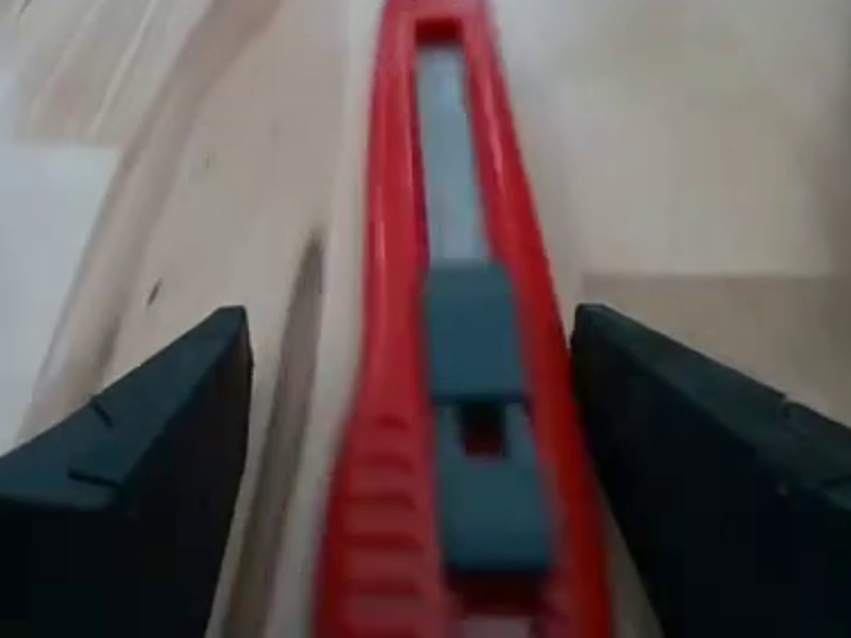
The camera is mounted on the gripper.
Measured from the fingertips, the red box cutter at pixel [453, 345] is 1.2 cm away.
